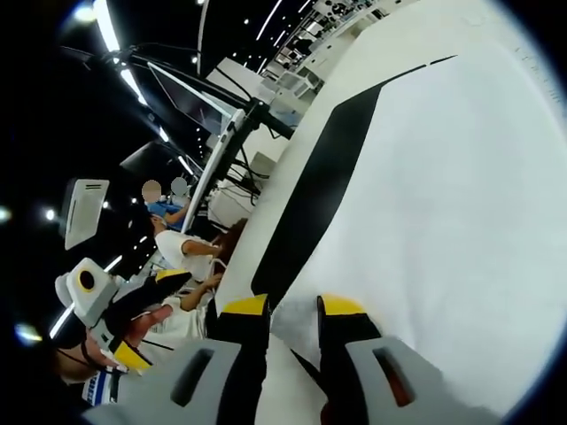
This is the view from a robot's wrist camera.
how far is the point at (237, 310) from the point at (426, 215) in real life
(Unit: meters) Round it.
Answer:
It's about 0.11 meters.
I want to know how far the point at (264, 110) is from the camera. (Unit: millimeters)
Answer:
About 440 millimeters.
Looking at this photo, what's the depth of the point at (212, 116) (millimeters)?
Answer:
It's roughly 346 millimeters from the lens.
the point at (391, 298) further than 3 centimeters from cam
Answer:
Yes.
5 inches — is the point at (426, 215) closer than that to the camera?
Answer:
Yes.
